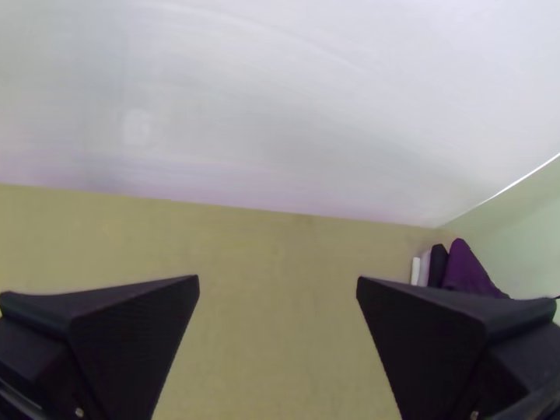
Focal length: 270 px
The camera sees the point at (310, 12) at a depth of 0.26 metres.
The camera sees the point at (357, 159) at a depth of 0.57 metres.
Of the point at (57, 281) and the point at (447, 143), the more distant from the viewpoint is the point at (447, 143).
From the lens, the point at (173, 274) is about 0.33 metres away.
The point at (415, 31) has a depth from the camera of 0.28 metres.
From the viewpoint of this photo, the point at (208, 99) is 0.37 metres away.
The direct distance between the point at (208, 99) and the point at (57, 281) works out to 0.34 metres.
